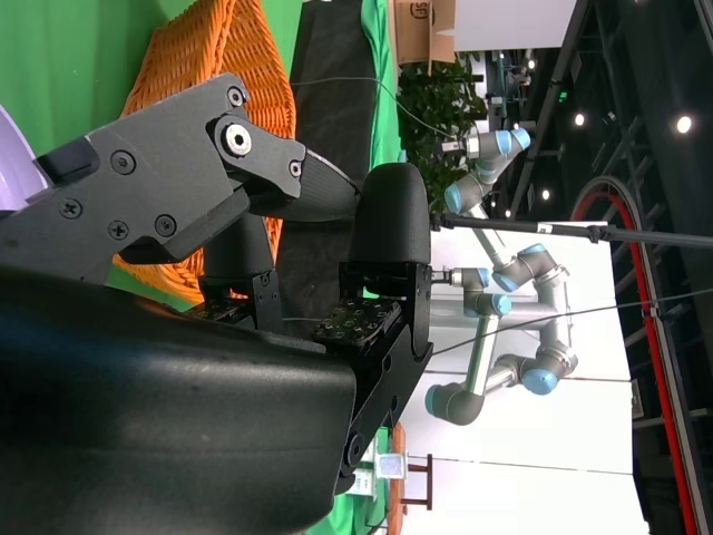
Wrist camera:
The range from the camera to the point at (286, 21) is 0.7 metres.
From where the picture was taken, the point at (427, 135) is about 4.4 metres away.
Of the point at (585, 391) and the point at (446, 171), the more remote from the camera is the point at (446, 171).
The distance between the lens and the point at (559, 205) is 5.4 metres.
